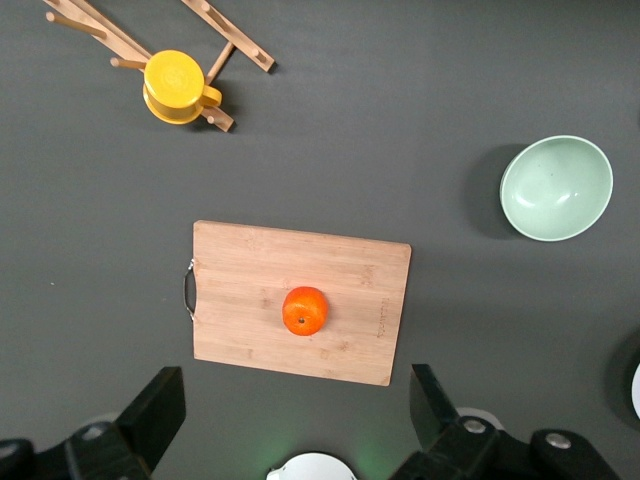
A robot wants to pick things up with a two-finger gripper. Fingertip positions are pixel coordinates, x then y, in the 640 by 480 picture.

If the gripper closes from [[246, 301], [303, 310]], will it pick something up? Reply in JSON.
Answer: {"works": false, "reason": "finger_hits_object"}

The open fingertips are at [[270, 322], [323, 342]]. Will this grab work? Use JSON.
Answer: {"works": false, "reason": "slips"}

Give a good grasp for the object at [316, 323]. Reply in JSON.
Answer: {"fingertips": [[278, 300], [332, 318]]}

